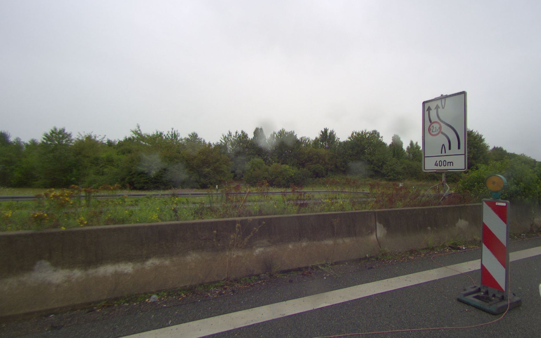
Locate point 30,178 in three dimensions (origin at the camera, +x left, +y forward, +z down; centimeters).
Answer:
(3110, 3773, 113)

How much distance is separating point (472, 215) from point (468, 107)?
5.13 meters

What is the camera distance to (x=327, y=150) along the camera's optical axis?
210 ft

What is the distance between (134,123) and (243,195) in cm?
3578

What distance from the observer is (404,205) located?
5835 mm

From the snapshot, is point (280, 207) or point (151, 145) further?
point (151, 145)

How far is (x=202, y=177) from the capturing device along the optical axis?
1397 inches

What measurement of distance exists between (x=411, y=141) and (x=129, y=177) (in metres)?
30.9

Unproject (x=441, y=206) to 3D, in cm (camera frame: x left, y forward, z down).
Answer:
(-376, 623, 79)

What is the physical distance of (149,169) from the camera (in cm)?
3177

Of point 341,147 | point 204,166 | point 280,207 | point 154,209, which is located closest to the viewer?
point 154,209

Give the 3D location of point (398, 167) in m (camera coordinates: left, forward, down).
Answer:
(-26.16, 58.31, -0.25)

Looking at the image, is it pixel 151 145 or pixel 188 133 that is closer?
pixel 151 145

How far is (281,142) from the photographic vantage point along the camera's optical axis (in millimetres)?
62561

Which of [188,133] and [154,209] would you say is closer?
[154,209]

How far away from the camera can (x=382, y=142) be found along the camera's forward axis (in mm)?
65878

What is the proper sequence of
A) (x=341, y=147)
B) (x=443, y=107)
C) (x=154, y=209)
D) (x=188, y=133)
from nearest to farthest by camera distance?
(x=154, y=209) < (x=443, y=107) < (x=341, y=147) < (x=188, y=133)

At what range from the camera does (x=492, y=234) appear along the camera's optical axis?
6.70 meters

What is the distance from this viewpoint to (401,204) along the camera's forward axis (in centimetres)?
623

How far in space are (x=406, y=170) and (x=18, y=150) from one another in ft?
218

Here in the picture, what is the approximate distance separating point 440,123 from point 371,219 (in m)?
4.47

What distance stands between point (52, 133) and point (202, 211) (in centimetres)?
4018

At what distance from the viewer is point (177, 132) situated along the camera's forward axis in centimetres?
7345
